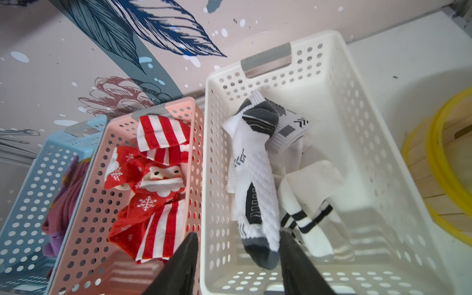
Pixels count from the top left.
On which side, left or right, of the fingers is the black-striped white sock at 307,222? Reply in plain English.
Right, judging by the image.
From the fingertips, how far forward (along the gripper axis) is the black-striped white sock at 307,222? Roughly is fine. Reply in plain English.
53 mm ahead.
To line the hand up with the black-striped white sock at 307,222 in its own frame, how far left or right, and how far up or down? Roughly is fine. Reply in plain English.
Shift 69 mm to the right and 49 mm down.
